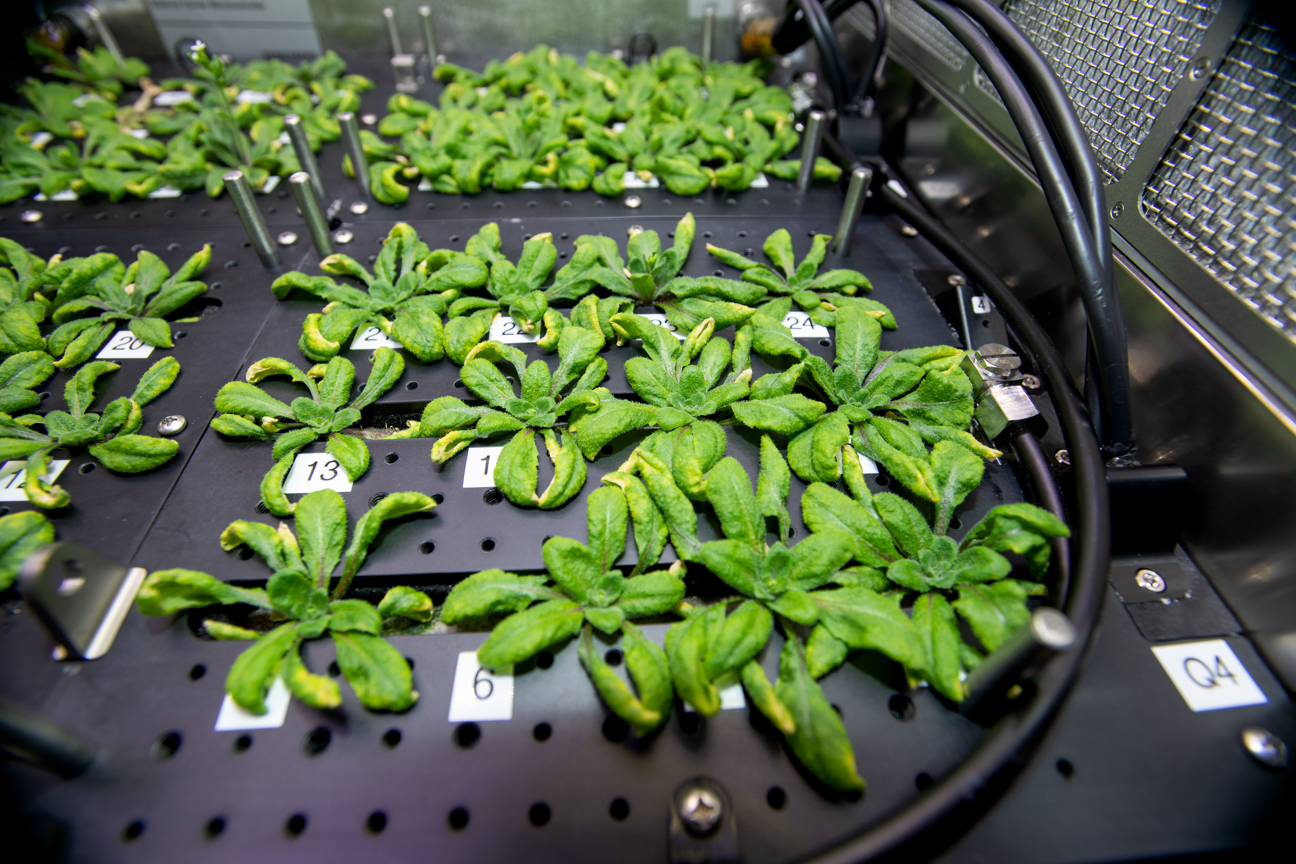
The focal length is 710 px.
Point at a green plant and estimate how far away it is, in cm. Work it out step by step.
Pixel: (306, 606)
Opposite edges: (140, 588), (430, 619)
Size in the image = sqrt((430 - 140)^2 + (619 - 588)^2) = 292 px
Actual size ≈ 6.4 cm
Depth = focal length * actual size / size in the image = 710 * 6.4 / 292 = 15.6 cm
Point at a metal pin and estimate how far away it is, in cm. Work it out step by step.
Pixel: (251, 218)
Opposite edges: (230, 171), (274, 266)
Size in the image = sqrt((274 - 230)^2 + (266 - 171)^2) = 105 px
Actual size ≈ 3.4 cm
Depth = focal length * actual size / size in the image = 710 * 3.4 / 105 = 23.0 cm
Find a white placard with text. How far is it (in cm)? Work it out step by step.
Pixel: (1209, 675)
Opposite edges: (1152, 648), (1266, 701)
Size in the image = sqrt((1266 - 1152)^2 + (701 - 648)^2) = 126 px
Actual size ≈ 2.7 cm
Depth = focal length * actual size / size in the image = 710 * 2.7 / 126 = 15.2 cm
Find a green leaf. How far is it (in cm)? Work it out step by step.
Pixel: (814, 723)
Opposite edges: (783, 646), (844, 790)
Size in the image = sqrt((844 - 783)^2 + (790 - 646)^2) = 156 px
Actual size ≈ 3.1 cm
Depth = focal length * actual size / size in the image = 710 * 3.1 / 156 = 14.1 cm
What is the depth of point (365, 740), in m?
0.146
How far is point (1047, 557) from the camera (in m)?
0.161
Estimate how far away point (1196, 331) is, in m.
0.172
